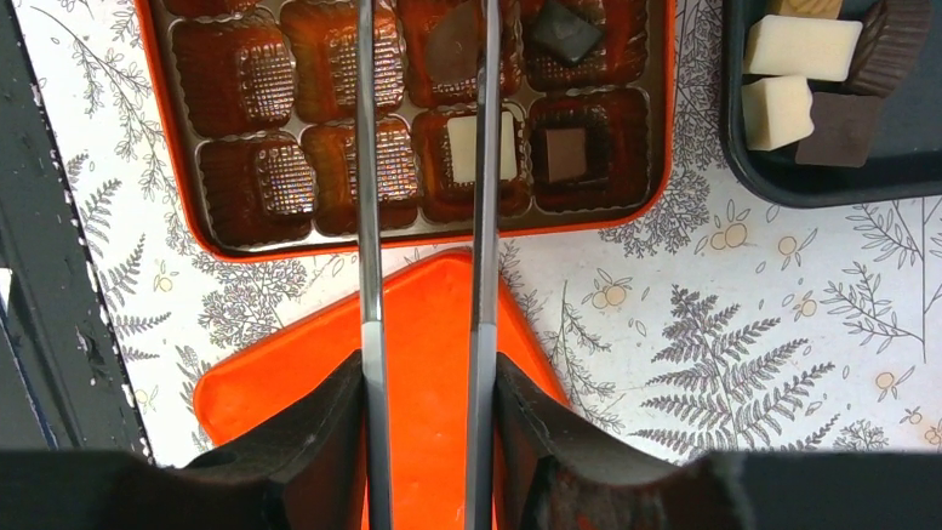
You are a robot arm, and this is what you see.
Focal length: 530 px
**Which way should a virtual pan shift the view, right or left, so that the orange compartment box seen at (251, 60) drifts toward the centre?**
Left

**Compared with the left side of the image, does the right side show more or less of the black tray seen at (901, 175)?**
More

